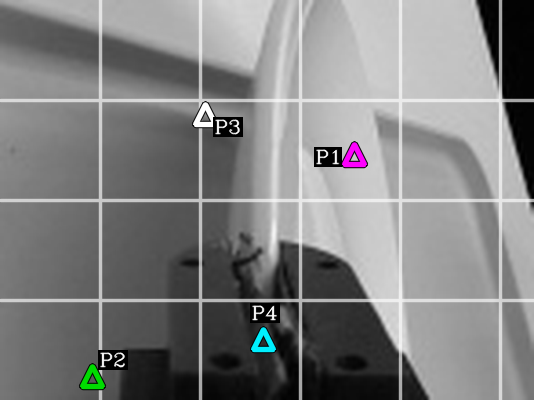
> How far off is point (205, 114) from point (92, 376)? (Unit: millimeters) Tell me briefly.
About 100 mm apart.
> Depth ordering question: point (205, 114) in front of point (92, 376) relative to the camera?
no
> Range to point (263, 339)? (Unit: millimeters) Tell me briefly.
Roughly 100 mm from the viewpoint.
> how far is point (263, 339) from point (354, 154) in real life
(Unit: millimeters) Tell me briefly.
About 152 mm apart.
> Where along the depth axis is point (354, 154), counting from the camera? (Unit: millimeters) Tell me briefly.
About 246 mm.
